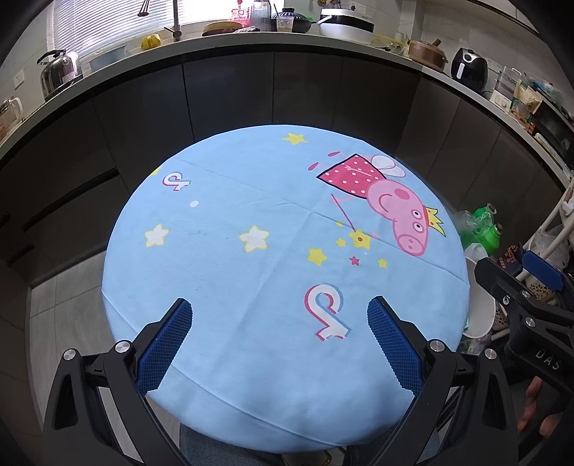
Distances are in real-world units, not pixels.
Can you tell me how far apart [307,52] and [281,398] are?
101.5 cm

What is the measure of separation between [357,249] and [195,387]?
9.39 inches

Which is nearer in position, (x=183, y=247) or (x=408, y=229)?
(x=183, y=247)

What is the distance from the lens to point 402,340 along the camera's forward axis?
0.072m

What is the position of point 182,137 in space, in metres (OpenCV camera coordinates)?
(-0.375, -0.395, 0.710)

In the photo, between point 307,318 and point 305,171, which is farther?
point 305,171

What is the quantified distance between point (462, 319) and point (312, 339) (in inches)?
8.18

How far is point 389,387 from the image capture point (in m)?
0.164

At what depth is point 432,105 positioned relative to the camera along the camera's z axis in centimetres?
94.2

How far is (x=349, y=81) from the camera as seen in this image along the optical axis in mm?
810

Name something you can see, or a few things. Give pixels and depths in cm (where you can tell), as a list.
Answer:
- white waste bin (481, 323)
- round table (251, 272): 24.0 cm

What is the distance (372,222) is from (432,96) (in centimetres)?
134.1

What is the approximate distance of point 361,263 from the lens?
0.824 feet

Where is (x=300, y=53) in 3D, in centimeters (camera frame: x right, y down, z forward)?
(7.4, -73.6, 62.8)

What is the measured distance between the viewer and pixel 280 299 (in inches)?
8.78

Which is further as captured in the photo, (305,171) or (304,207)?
(305,171)

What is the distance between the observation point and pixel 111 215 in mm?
767

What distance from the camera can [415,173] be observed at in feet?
4.355
